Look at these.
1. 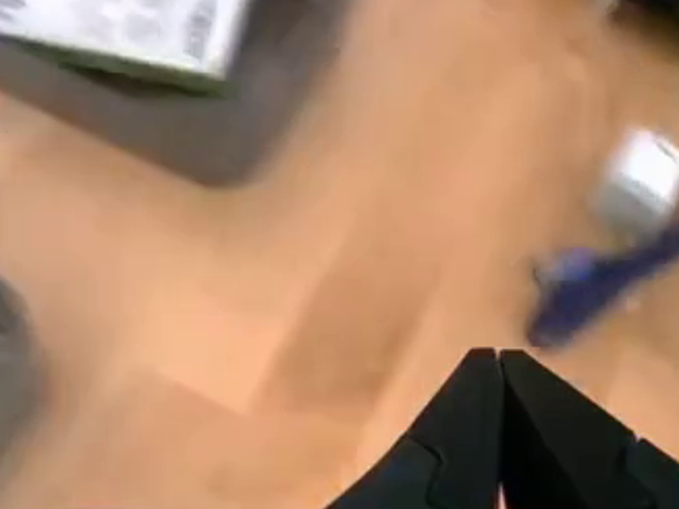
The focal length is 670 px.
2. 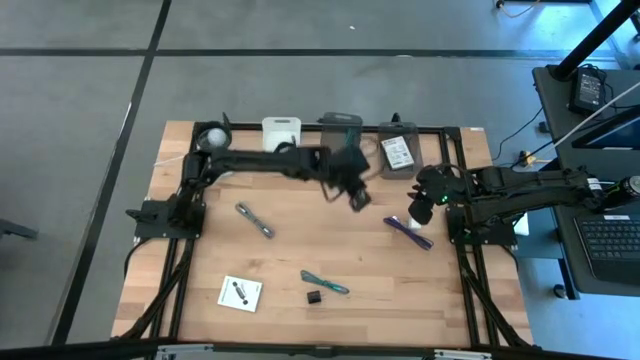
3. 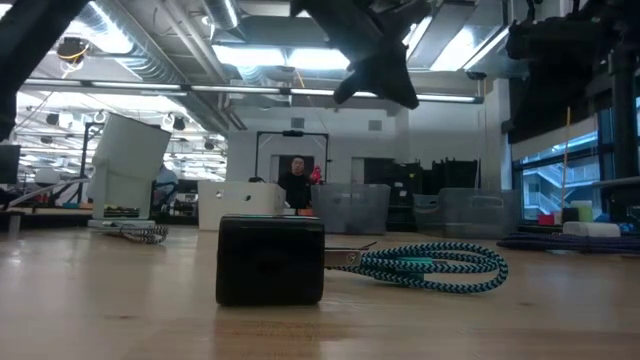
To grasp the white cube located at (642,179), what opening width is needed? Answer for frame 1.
Width-wise, the white cube located at (642,179) comes in at 3.7 cm.
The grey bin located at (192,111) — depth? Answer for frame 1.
The photo places the grey bin located at (192,111) at a depth of 30.3 cm.
